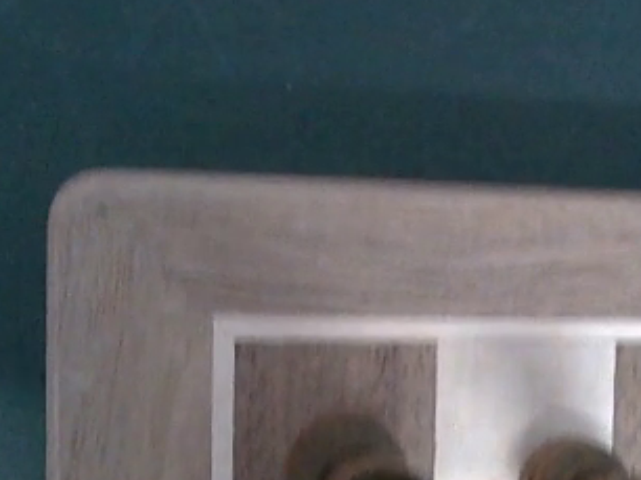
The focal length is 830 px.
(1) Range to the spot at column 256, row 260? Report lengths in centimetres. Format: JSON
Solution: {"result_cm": 12.0}
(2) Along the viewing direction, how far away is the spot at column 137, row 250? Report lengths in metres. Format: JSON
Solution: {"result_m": 0.118}
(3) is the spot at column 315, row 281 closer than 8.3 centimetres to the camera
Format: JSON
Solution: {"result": false}
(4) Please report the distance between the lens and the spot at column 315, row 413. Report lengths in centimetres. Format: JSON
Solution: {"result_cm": 11.9}
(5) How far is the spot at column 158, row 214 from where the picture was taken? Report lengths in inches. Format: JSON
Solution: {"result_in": 4.7}
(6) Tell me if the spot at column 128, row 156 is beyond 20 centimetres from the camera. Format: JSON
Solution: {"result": false}
